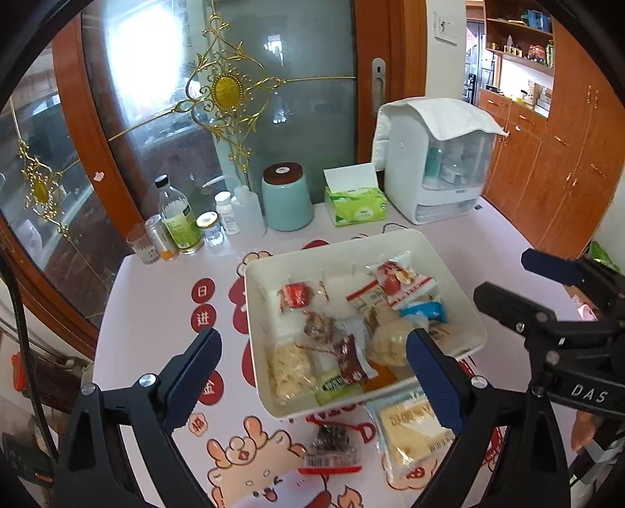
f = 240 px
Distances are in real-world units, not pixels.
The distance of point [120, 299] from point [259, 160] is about 48.7 cm.
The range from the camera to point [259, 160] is 53.2 cm.
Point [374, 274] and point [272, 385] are 27.0 cm apart.
